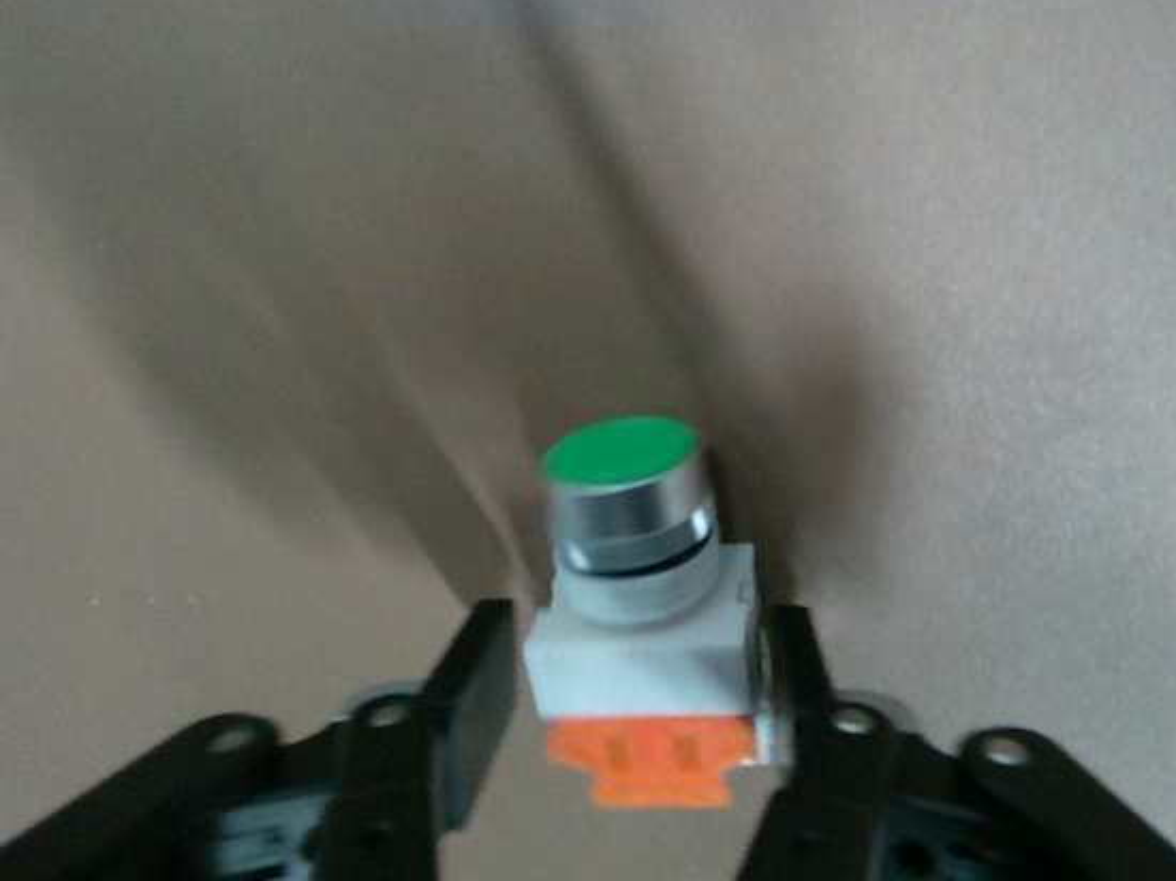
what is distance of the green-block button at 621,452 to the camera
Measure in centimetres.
Approx. 12.8 centimetres
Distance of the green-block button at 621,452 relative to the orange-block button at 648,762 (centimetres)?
Approx. 5.0 centimetres
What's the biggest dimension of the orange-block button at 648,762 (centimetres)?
Approx. 3.1 centimetres
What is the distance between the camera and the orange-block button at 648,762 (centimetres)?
Approx. 13.2 centimetres
